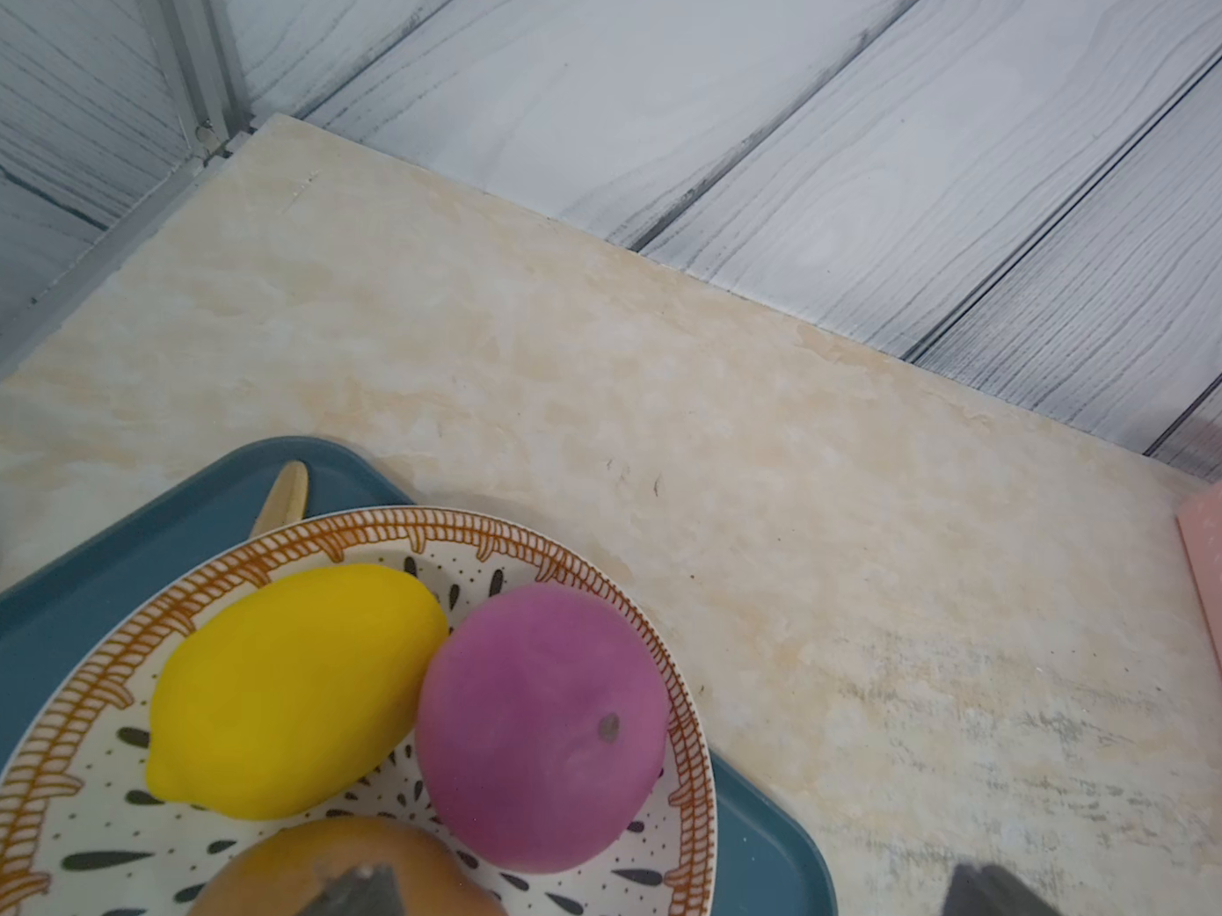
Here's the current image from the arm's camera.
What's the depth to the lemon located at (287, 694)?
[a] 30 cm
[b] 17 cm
b
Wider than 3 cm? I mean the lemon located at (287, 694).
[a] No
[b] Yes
b
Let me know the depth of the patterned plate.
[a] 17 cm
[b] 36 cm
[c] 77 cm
a
